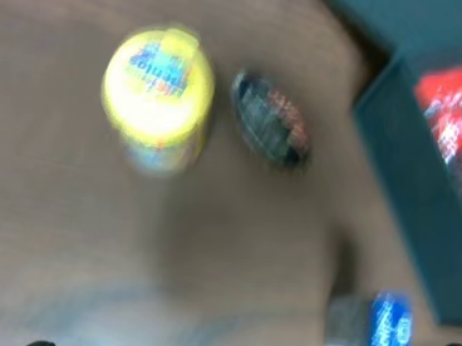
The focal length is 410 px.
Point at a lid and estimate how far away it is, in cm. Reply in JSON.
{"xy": [157, 80], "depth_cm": 20.8}
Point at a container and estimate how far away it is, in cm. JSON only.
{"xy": [436, 31], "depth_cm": 26.9}
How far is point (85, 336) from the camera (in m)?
0.265
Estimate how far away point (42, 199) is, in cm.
27.7
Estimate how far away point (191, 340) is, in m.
0.275
